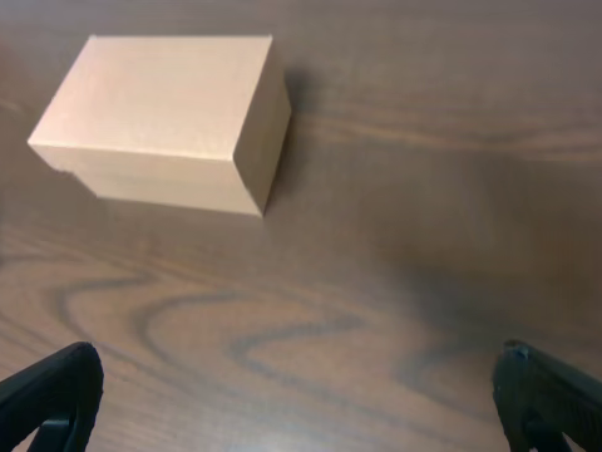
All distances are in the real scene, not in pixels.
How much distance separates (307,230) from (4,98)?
18.67 inches

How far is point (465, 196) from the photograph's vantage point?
369 mm

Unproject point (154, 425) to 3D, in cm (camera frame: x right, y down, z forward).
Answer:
(-11.8, 16.0, 32.4)

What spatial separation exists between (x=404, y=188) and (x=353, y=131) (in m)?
0.086

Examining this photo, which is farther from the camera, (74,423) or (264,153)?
(264,153)

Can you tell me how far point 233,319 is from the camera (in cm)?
35.2

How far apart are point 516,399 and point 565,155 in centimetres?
36.0

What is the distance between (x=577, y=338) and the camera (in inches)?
11.96

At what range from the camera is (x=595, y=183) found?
354mm

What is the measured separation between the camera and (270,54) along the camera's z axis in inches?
13.94

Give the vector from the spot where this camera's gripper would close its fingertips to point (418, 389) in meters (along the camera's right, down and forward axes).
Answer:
(0.090, 0.088, 0.211)

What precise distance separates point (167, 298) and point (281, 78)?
23.2 centimetres

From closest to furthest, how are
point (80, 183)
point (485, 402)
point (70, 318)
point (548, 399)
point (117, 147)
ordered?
point (548, 399), point (485, 402), point (117, 147), point (70, 318), point (80, 183)

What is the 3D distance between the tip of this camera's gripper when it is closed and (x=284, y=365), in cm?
24.7

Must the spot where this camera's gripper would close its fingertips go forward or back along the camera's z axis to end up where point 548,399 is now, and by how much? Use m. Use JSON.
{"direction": "back", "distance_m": 0.020}

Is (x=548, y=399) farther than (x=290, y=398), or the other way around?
(x=290, y=398)

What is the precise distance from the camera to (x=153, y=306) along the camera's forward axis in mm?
370

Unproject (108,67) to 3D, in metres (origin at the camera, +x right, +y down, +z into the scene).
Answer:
(-0.179, -0.147, 0.372)

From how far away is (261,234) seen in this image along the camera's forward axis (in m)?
0.385

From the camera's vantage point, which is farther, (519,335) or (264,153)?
(264,153)

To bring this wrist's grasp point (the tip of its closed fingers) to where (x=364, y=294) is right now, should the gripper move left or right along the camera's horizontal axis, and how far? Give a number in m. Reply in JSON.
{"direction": "right", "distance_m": 0.055}

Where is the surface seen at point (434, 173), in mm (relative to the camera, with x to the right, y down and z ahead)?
(125, -49, 384)

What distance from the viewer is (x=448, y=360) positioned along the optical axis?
311 mm

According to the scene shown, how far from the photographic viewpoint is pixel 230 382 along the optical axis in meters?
0.330

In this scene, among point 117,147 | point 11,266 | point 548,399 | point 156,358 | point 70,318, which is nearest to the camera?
point 548,399

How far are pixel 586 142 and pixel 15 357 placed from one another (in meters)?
0.561
